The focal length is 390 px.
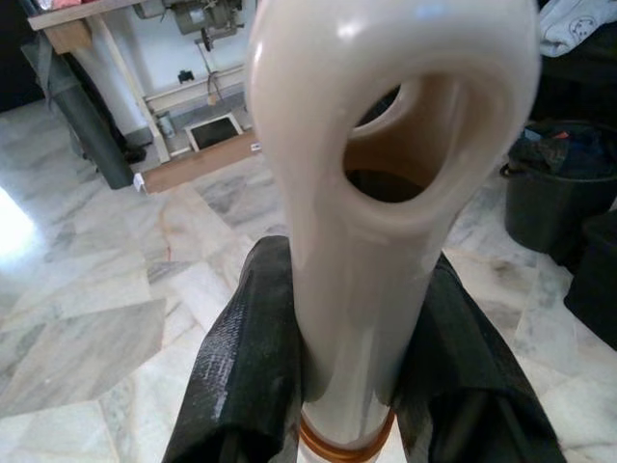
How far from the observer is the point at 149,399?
936 mm

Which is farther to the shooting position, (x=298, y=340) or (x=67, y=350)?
(x=67, y=350)

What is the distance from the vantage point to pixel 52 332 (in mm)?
1160

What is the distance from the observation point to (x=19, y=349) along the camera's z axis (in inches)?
44.70

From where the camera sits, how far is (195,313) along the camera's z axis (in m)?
1.112

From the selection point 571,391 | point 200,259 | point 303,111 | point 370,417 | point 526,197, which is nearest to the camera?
point 303,111

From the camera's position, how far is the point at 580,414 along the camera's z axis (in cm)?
76.6

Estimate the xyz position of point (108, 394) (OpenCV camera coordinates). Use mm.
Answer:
(-509, 409, 967)

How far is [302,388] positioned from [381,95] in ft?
0.167

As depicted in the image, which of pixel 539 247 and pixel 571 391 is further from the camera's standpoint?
pixel 539 247

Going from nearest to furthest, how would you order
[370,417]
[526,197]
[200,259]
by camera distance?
[370,417] → [526,197] → [200,259]

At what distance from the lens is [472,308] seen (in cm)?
7.1

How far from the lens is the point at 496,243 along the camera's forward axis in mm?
1103

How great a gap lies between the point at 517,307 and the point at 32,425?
1.204m

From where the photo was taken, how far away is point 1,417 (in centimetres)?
97.8

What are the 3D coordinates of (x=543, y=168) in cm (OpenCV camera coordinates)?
(56.0, -15.1, 95.3)

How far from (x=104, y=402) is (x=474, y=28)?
3.743 feet

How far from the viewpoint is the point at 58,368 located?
3.460 ft

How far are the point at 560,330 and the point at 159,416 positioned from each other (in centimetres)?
93.9

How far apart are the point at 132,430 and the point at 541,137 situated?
1.237 meters

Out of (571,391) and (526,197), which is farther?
(526,197)

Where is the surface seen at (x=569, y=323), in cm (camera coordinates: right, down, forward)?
(58.4, 21.4, 89.2)

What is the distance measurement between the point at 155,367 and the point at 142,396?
7.5 centimetres
